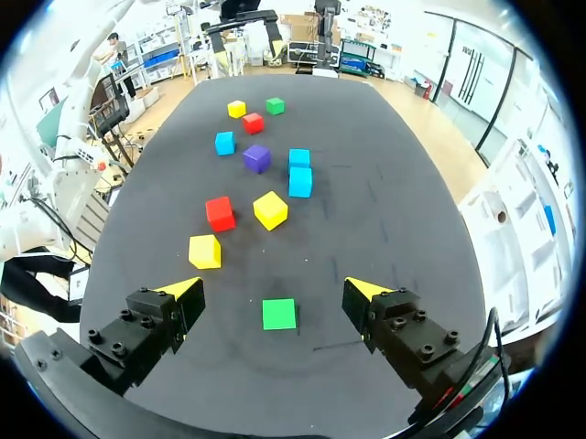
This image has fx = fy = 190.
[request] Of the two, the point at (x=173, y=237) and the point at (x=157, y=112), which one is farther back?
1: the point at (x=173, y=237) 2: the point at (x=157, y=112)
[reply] 2: the point at (x=157, y=112)
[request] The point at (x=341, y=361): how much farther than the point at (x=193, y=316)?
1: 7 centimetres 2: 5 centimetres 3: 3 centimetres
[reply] 1: 7 centimetres
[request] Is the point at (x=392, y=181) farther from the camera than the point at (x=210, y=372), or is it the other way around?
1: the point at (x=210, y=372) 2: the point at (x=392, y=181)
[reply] 2: the point at (x=392, y=181)
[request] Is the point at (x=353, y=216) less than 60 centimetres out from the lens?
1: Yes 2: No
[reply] 1: Yes
